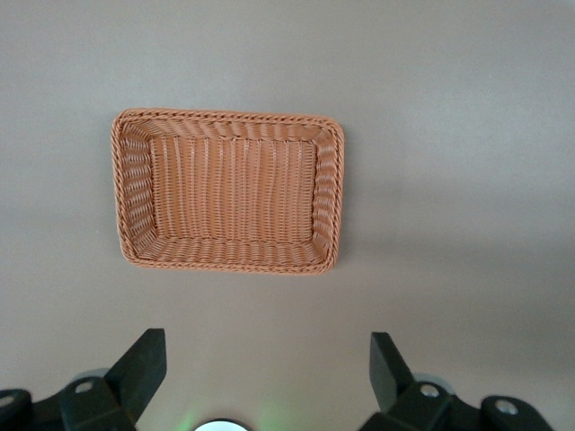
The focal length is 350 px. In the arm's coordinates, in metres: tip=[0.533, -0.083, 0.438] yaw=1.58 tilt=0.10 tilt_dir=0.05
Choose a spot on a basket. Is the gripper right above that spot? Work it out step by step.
Basket: pixel (222, 190)
Spot straight below the gripper: (283, 207)
Error right in the image: about -0.102 m
Error up in the image: about 0.031 m
Image right, in the arm's axes = (cos(yaw), sin(yaw)) = (cos(1.58), sin(1.58)) = (-0.009, 1.000)
Image up, in the arm's axes = (-sin(yaw), cos(yaw)) = (-1.000, -0.009)
Move = error right * image right + error up * image up = -0.102 * (-0.009, 1.000) + 0.031 * (-1.000, -0.009) = (-0.030, -0.102) m
New position = tip + move = (0.533, -0.083) + (-0.030, -0.102) = (0.503, -0.185) m
Length of the move = sqrt((-0.030)^2 + (-0.102)^2) = 0.106 m
Lined up (within 0.02 m)? 0.106 >= 0.02, so no
